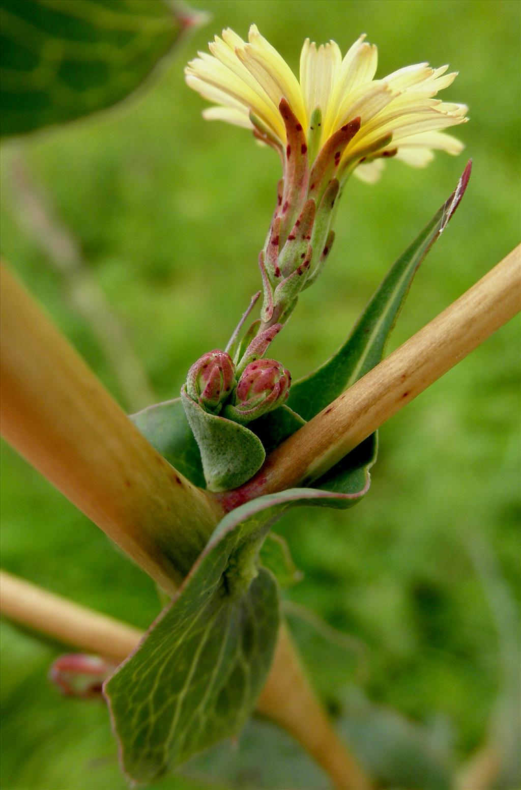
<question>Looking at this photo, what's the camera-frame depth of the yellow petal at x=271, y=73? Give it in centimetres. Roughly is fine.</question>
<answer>Looks like 7 cm.</answer>
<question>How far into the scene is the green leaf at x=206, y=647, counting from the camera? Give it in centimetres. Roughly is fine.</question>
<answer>Approximately 8 cm.</answer>
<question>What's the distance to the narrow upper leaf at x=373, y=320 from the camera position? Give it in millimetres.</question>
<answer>Somewhere near 69 mm.</answer>
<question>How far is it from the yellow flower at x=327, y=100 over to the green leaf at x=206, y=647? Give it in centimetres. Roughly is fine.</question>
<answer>It's about 4 cm.</answer>
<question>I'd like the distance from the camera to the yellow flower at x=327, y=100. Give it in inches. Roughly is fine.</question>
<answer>The yellow flower at x=327, y=100 sits about 3 in away.</answer>
